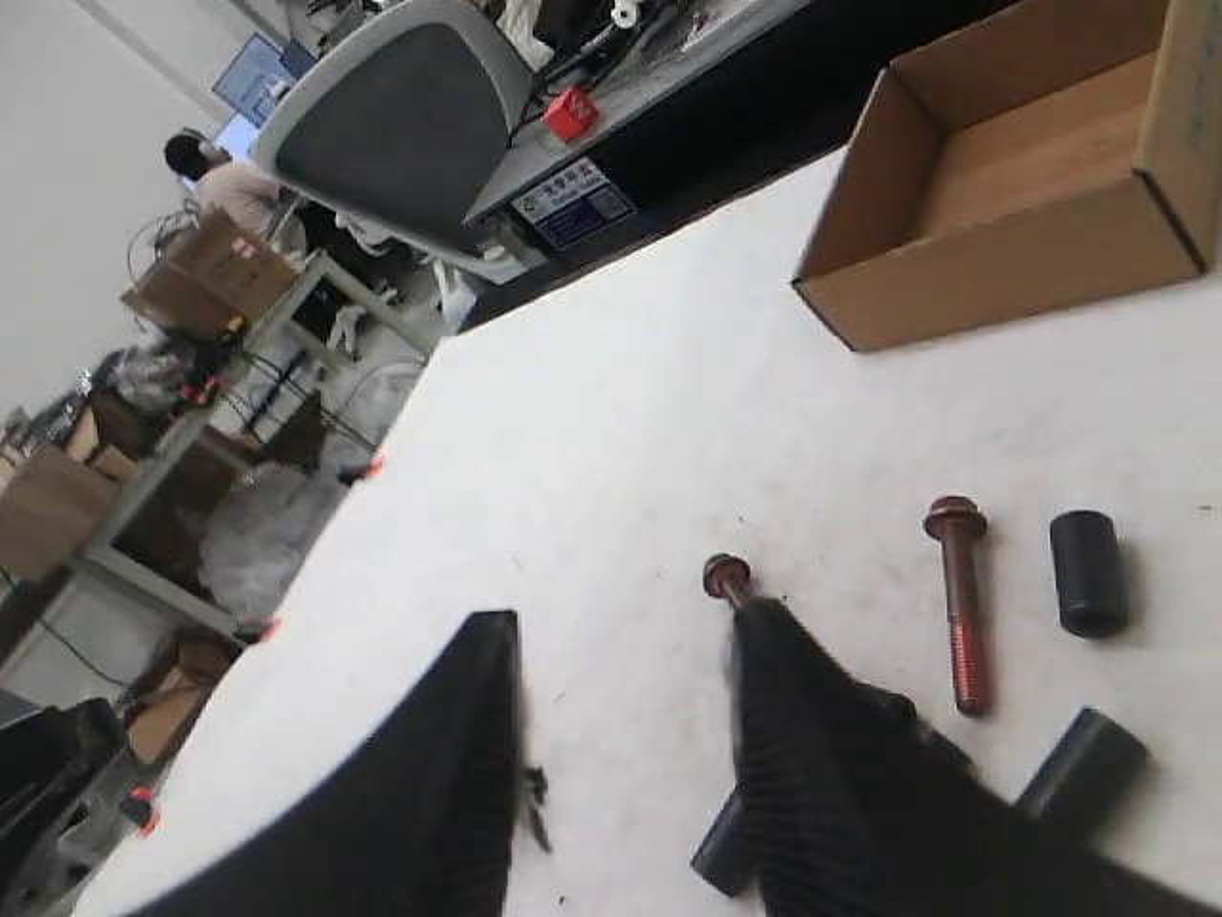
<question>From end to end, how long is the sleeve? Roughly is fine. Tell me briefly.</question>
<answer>Around 4 cm long.</answer>
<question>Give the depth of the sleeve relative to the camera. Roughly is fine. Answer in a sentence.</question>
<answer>The camera is 28 cm from the sleeve.</answer>
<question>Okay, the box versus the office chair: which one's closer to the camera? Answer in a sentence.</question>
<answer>I'd say the box.</answer>
